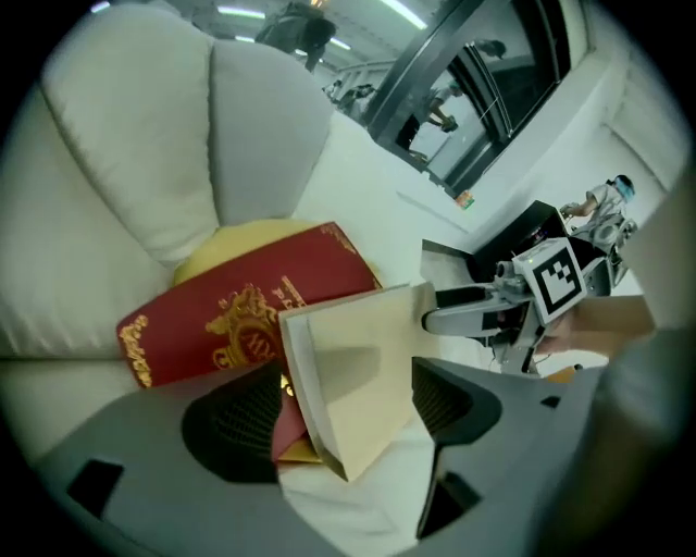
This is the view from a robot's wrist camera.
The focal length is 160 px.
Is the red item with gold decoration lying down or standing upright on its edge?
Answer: It is lying down on the pale padded surface.
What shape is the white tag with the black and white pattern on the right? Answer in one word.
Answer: Square
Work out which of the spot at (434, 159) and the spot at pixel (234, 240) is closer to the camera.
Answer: Comparing how far the spot at (434, 159) and the spot at pixel (234, 240) are from the camera, the nearer is the spot at pixel (234, 240).
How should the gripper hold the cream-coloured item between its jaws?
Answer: Grip it gently but firmly, without bending it.
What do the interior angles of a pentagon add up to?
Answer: The interior angles of a pentagon add up to 540 degrees.
